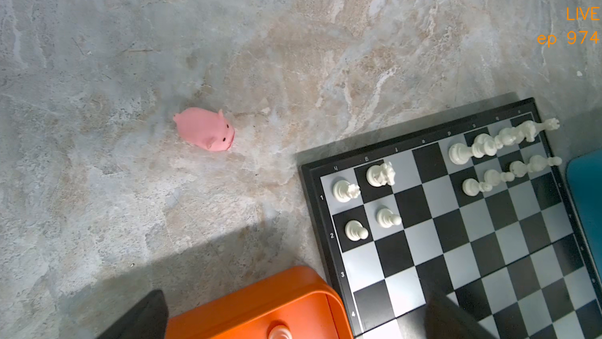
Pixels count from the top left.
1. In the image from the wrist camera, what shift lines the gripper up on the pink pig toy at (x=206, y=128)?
left 0.070 meters / up 0.003 meters
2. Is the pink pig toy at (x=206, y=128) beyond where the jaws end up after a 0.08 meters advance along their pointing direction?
yes
